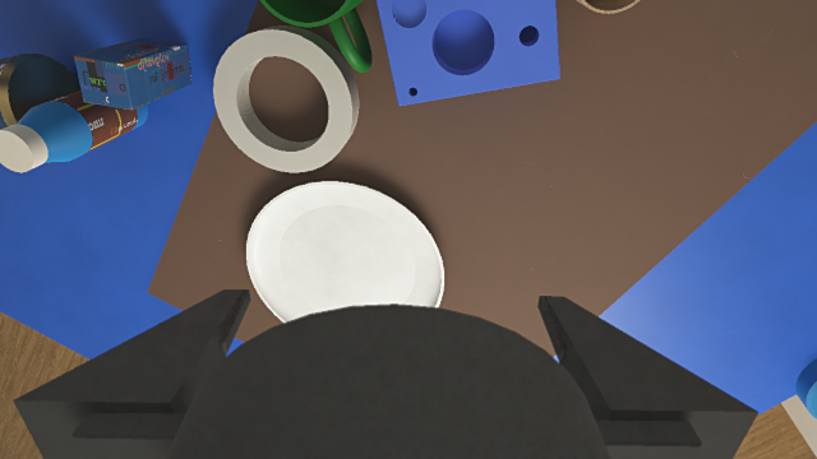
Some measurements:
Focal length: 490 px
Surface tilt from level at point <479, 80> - 1°
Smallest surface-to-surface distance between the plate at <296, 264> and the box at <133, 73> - 5 in
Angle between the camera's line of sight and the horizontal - 59°
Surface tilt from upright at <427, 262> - 74°
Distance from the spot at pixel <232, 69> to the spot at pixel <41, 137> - 5 in
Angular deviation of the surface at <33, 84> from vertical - 0°
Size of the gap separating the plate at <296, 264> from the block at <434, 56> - 4 in
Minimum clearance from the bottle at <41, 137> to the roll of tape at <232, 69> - 3 in
